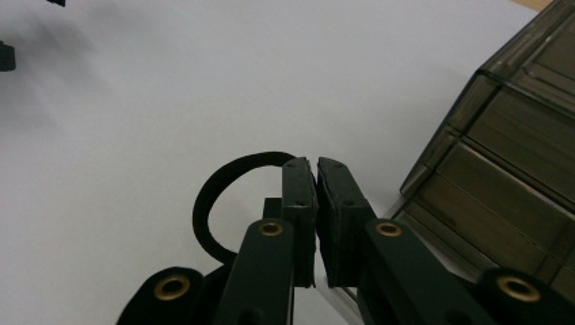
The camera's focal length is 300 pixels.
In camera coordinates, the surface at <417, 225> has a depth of 18 centimetres.
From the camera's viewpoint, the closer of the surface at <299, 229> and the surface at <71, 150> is the surface at <299, 229>.
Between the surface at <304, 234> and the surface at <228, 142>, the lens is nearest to the surface at <304, 234>.
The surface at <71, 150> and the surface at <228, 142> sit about 12 centimetres from each other.
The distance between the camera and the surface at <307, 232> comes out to 7 centimetres.
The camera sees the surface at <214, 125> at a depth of 23 centimetres.
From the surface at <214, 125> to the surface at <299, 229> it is 17 centimetres.
